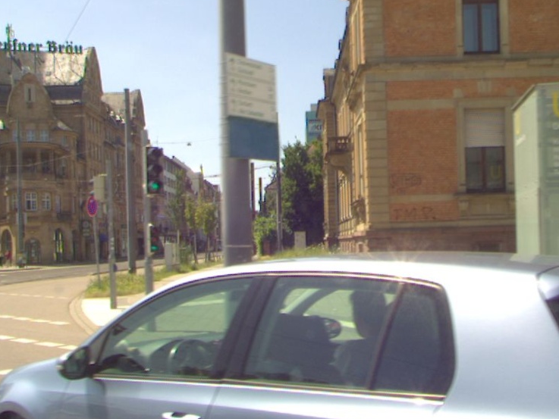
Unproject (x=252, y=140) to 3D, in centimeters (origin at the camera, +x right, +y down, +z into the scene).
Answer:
(-34, -84, 957)

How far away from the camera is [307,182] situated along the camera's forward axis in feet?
222

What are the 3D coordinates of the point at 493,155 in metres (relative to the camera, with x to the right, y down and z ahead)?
(8.22, -1.96, 28.56)

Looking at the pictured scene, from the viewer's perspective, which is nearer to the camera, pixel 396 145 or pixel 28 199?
pixel 396 145

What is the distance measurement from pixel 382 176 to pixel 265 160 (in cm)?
1450

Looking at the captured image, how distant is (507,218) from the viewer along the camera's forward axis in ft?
77.8

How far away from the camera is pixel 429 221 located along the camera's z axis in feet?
78.0

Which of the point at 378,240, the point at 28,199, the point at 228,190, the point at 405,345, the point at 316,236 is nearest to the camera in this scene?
the point at 405,345

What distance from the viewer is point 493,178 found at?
28409mm

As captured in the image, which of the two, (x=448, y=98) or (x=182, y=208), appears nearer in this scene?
(x=448, y=98)

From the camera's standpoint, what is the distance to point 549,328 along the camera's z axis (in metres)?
2.24

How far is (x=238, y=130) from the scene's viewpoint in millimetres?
9372

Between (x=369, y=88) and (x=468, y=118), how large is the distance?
11.1ft

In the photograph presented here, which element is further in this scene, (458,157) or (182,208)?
(182,208)

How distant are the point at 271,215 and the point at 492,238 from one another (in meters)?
50.7

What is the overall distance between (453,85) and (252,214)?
630 inches

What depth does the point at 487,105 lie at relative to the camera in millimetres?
23913

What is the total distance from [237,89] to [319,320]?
6.78 metres

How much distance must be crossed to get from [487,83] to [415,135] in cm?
278

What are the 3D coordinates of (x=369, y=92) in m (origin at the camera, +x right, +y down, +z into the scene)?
(2.88, -3.57, 23.91)

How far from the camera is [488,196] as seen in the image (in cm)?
2348

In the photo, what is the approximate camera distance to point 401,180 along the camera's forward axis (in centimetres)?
2384

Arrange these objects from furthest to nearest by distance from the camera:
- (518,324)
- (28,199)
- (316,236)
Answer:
(28,199) → (316,236) → (518,324)
